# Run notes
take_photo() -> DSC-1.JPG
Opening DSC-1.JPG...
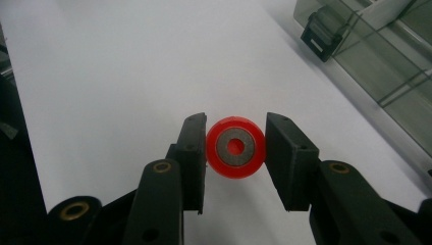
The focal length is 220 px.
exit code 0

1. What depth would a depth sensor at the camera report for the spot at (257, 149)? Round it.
Approximately 0.09 m
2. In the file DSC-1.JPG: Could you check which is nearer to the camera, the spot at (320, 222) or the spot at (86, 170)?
The spot at (320, 222)
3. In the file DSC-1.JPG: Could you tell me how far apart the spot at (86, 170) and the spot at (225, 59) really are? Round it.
Approximately 0.13 m
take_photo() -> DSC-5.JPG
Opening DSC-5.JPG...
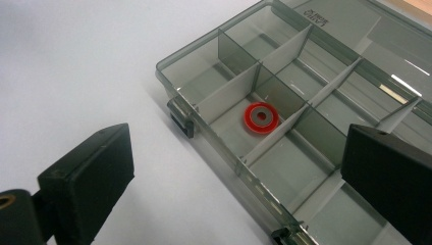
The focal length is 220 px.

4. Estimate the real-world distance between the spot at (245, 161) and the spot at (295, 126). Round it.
Approximately 0.07 m
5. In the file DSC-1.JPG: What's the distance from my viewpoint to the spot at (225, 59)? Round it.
Approximately 0.17 m
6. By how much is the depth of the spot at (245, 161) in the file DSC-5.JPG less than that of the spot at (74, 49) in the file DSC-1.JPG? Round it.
0.05 m
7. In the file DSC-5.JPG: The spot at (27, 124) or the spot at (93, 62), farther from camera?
The spot at (93, 62)
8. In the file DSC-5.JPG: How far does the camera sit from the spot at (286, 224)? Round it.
Approximately 0.13 m
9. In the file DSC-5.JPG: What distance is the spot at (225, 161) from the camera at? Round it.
Approximately 0.17 m
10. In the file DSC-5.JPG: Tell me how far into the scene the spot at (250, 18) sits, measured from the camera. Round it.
Approximately 0.21 m
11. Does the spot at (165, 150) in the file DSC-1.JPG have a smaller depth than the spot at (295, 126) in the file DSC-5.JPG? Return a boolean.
True
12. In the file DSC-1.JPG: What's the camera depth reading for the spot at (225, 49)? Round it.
Approximately 0.18 m
